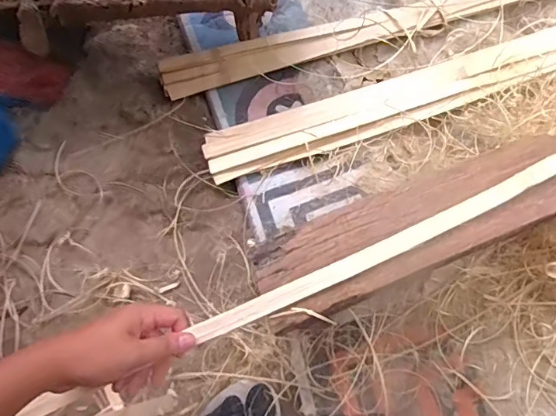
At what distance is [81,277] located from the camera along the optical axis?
74.3cm

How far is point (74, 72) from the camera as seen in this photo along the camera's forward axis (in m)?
0.852

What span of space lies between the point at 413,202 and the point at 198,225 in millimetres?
328

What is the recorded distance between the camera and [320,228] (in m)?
0.571

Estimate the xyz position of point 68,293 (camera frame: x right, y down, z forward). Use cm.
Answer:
(-28.3, 11.1, 74.2)

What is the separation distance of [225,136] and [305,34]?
22.1 centimetres

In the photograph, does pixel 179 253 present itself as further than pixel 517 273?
Yes

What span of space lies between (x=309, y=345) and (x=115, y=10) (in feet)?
1.702

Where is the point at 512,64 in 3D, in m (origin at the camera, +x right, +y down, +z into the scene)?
(0.389, -0.235, 0.707)

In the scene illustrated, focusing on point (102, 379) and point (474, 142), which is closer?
point (102, 379)

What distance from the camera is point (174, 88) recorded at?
0.776 meters

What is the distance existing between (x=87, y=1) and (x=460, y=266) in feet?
2.023

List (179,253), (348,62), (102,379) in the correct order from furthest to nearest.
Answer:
(348,62) > (179,253) > (102,379)

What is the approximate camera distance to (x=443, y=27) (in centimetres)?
77.3

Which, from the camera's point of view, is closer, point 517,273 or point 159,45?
point 517,273

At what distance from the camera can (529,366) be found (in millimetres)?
600

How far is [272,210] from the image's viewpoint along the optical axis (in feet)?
2.347

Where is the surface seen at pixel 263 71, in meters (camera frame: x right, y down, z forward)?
(-0.021, -0.231, 0.777)

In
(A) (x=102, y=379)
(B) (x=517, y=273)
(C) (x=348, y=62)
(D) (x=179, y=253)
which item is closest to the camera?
(A) (x=102, y=379)

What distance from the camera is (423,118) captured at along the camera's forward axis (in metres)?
0.709

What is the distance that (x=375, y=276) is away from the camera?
54.8cm

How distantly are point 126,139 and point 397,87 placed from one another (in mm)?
443

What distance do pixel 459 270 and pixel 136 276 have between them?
1.473 feet
